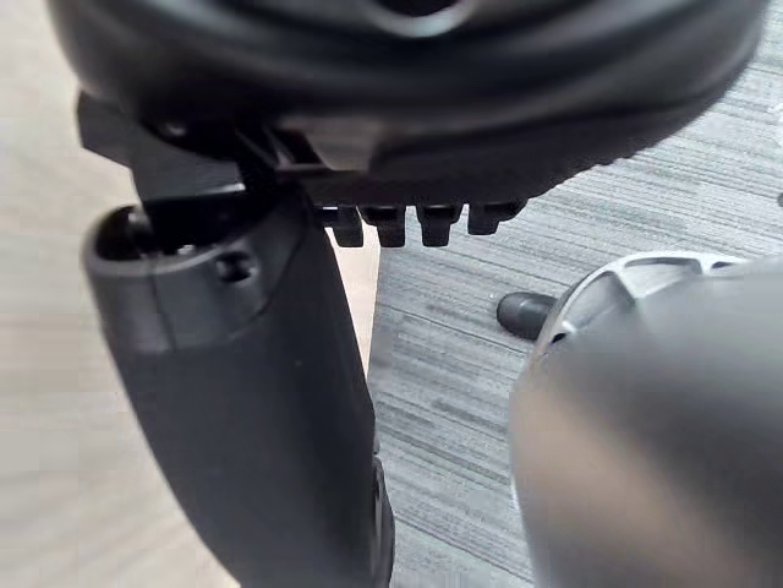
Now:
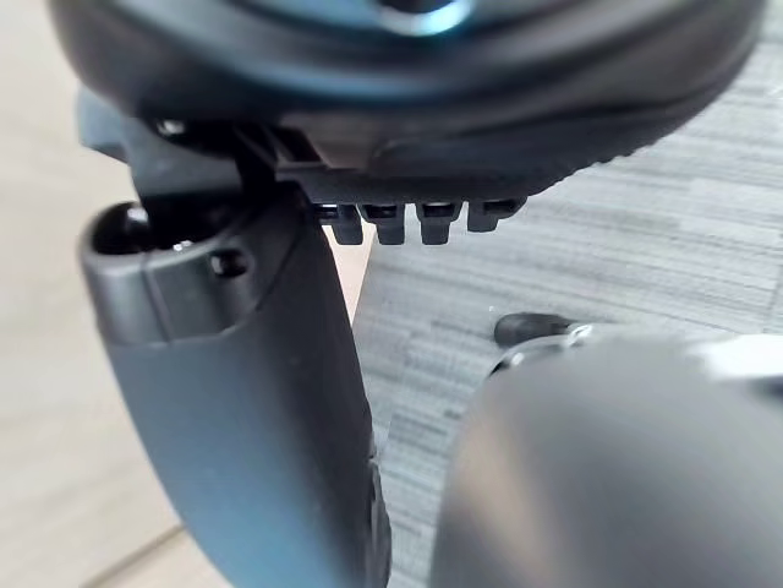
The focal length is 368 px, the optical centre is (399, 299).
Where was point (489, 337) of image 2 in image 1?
[488, 324]
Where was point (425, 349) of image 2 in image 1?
[417, 333]
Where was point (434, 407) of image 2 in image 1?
[423, 395]
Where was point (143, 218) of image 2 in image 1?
on the gripper
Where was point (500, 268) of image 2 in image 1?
[505, 255]
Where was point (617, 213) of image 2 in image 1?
[626, 209]
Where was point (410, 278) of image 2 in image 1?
[408, 257]
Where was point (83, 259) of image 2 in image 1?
on the gripper
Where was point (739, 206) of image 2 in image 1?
[741, 213]
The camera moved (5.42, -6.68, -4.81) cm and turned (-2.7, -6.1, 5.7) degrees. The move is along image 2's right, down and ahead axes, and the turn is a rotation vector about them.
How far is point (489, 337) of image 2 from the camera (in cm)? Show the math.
Match in image 1: (488, 324)
Lens distortion: small
Corrected for the turn = (488, 324) rotated by (2.7, 6.1, -5.7) degrees = (532, 296)
Disparity in x = 532 - 489 = 43 px
Pixels from centre = 532 - 399 = 133 px
Depth = (focal length * move right - pixels from centre * move ahead) / disparity = (368 * 5.42 - 133 * (-4.81)) / 43 = (1994.56 - (-639.73)) / 43 = 2634.29 / 43 = 61.3 cm
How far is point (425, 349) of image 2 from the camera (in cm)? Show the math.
Match in image 1: (417, 333)
Lens distortion: small
Corrected for the turn = (417, 333) rotated by (2.7, 6.1, -5.7) degrees = (459, 312)
Disparity in y = 312 - 349 = -37 px
Pixels from centre = 312 - 299 = 13 px
Depth = (focal length * move down - pixels from centre * move ahead) / disparity = (368 * (-6.68) - 13 * (-4.81)) / (-37) = (-2458.24 - (-62.53)) / (-37) = -2395.71 / (-37) = 64.7 cm
